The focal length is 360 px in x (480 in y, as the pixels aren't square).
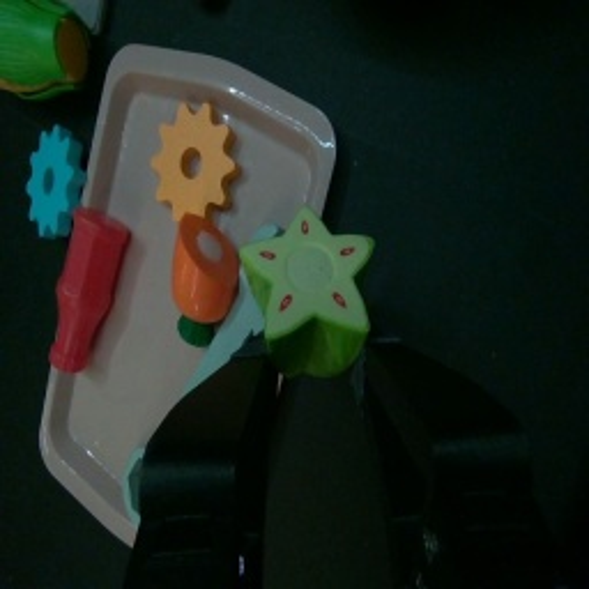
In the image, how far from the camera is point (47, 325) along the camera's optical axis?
0.24m

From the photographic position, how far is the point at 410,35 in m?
0.17

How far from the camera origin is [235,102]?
0.594 feet

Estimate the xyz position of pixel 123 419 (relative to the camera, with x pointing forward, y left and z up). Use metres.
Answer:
(0.216, 0.104, -0.057)

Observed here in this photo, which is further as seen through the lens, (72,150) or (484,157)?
(72,150)

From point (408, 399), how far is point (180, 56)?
0.18 m

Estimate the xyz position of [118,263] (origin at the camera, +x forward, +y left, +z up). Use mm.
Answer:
(210, 104, 13)

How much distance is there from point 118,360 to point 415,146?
0.616 feet

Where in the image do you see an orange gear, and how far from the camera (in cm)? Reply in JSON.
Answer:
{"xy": [196, 162], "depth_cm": 19.5}

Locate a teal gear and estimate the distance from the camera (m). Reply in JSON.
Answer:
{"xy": [51, 171], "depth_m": 0.219}

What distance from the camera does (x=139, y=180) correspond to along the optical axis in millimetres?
212

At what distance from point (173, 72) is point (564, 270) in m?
0.20

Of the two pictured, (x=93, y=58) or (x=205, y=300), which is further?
(x=93, y=58)

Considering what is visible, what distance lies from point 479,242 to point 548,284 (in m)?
0.03

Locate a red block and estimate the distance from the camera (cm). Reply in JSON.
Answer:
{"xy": [86, 293], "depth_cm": 19.9}

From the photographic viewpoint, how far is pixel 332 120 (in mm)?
176

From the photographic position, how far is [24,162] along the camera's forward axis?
0.24m

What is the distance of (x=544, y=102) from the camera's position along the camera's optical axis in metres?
0.15

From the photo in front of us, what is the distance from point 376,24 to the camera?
17.0 centimetres

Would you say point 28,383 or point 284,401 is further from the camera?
point 28,383
